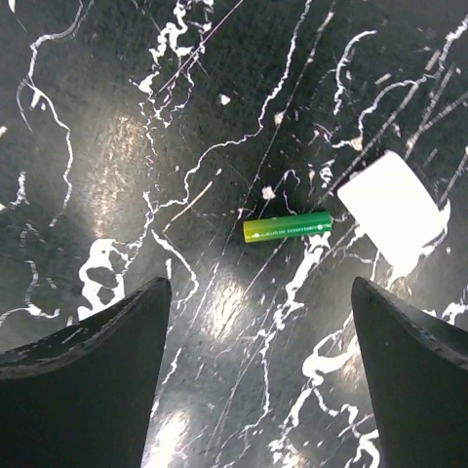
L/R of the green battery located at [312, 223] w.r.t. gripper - Right
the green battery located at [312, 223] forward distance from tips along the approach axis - 1.8 inches
